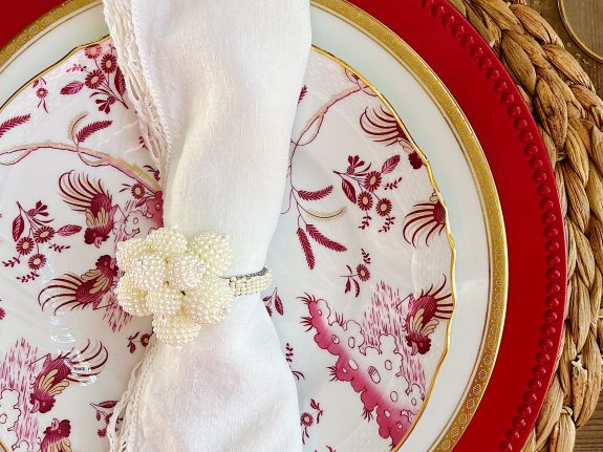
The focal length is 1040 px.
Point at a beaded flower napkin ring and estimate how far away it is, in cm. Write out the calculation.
Pixel: (180, 282)
Endpoints: (120, 278), (265, 287)
Apparent size = √((265 - 120)² + (287 - 278)²) = 145 px
Actual size ≈ 6.3 cm
Depth = focal length × actual size / apparent size = 1040 × 6.3 / 145 = 45.2 cm
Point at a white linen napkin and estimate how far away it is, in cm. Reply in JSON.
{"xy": [231, 385], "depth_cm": 46.6}
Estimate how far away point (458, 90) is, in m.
0.497
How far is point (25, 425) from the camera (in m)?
0.483
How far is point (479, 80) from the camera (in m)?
0.496
